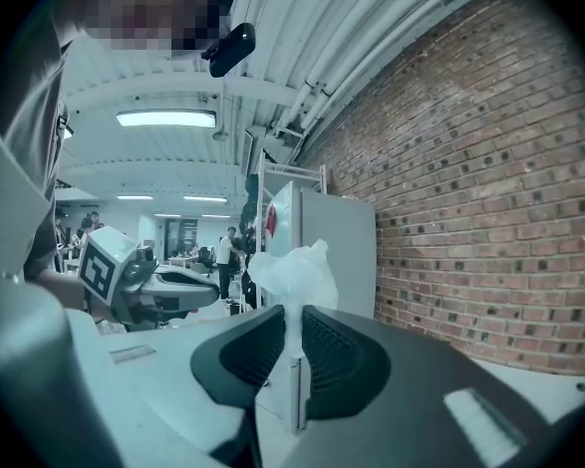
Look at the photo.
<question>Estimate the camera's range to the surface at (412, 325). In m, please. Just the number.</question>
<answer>0.594</answer>
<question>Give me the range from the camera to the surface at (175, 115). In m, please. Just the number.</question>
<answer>1.044</answer>
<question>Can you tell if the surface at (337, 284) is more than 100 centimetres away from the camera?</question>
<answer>No.</answer>
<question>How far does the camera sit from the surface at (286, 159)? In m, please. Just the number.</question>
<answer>2.132</answer>
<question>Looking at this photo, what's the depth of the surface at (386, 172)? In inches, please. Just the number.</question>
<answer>31.6</answer>
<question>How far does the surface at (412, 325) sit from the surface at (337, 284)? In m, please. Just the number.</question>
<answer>0.487</answer>
